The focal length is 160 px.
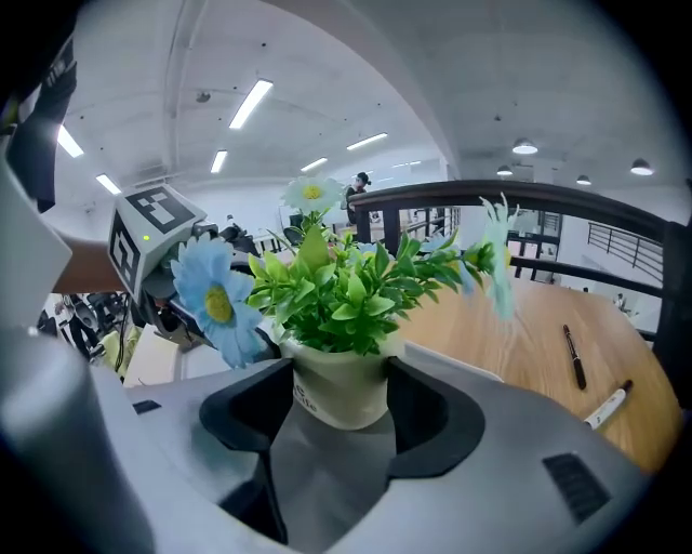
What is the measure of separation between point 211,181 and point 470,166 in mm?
8652

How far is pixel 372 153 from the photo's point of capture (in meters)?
4.451

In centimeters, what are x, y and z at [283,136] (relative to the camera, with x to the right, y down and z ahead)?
(-171.1, -410.7, 372.6)

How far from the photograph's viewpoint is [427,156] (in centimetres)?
371.5

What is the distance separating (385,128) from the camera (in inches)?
147.01

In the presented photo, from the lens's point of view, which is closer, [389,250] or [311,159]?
[389,250]

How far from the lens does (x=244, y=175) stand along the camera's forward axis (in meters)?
4.528

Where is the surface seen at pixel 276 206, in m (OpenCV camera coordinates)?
(-2.507, -2.723, 5.633)

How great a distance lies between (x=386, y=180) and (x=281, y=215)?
13.036 feet

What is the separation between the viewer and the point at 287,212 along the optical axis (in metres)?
5.982

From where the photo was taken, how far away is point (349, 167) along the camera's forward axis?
5043 millimetres

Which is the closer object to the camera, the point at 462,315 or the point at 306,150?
the point at 462,315

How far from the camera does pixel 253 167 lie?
464.4 cm

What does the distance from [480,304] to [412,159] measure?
17.775 feet

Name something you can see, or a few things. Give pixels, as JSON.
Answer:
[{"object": "pot", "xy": [341, 394]}]

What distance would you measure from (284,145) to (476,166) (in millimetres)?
6547

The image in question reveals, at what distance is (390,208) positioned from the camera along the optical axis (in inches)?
23.50

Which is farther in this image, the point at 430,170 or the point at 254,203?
the point at 254,203
